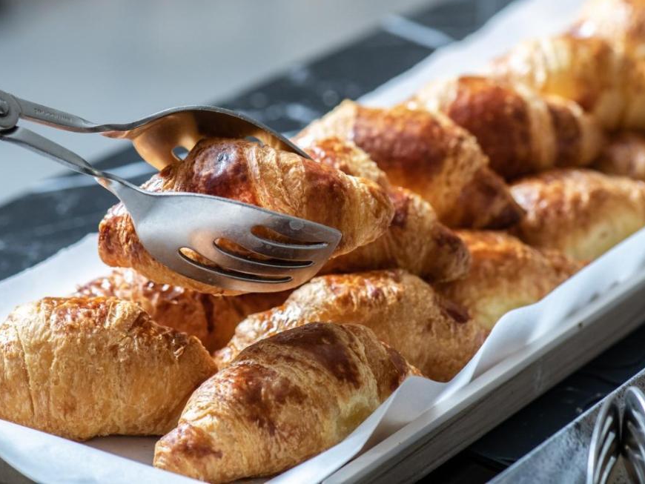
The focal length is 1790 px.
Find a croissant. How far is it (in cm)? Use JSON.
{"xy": [260, 190], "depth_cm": 67.8}
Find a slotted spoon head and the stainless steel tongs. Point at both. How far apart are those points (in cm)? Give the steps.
Slotted spoon head: at (230, 240), depth ≈ 66.5 cm
Stainless steel tongs: at (175, 210), depth ≈ 66.3 cm
Difference across the image ≈ 2.3 cm
Depth difference = 66.5 - 66.3 = 0.2 cm
Total distance = √(difference across the image² + depth difference²) = √(2.3² + 0.2²) = 2.3 cm
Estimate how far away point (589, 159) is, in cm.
90.1
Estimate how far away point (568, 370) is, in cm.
75.0
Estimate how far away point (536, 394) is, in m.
0.736
